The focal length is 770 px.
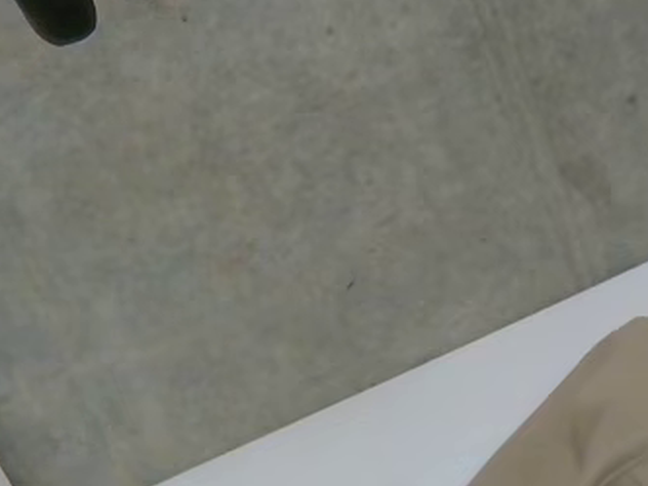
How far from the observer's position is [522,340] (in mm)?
695

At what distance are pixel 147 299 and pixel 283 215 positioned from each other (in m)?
0.14

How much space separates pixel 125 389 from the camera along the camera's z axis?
72.0 cm

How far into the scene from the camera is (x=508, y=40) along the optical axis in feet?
2.20

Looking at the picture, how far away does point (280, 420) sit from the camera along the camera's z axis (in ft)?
2.41

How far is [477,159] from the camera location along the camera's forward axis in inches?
27.27

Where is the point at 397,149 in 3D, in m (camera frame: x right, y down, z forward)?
(0.066, -0.085, 0.685)

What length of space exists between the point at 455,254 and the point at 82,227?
336mm

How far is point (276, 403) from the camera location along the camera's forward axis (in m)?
0.73

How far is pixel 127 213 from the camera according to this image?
0.68 m

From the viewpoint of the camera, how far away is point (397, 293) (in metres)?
0.72

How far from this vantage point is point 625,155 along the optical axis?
70.2cm

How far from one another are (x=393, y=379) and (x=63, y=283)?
31.3 cm

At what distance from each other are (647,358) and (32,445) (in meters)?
0.54

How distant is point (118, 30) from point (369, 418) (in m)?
0.40

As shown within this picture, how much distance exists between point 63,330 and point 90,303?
1.40 inches

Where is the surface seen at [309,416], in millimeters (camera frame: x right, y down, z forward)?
(-13, 163, 732)

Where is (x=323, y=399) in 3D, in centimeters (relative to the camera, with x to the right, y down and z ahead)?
(0.0, 14.8, 73.4)
